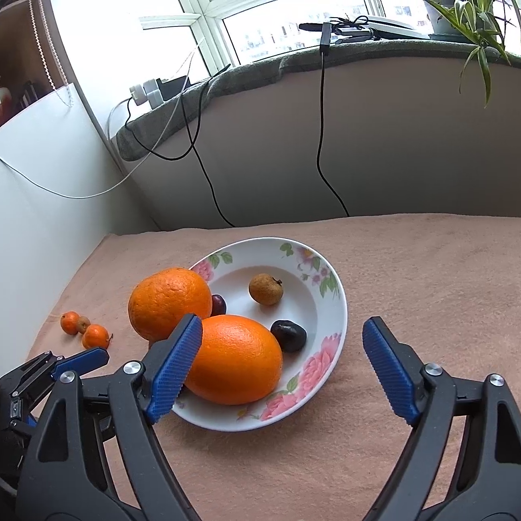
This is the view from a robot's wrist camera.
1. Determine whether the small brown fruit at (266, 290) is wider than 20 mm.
yep
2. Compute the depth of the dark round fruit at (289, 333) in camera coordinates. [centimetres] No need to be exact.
17 cm
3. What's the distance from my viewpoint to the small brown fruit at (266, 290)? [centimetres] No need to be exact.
21 cm
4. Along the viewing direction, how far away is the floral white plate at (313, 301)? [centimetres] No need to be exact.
19 cm
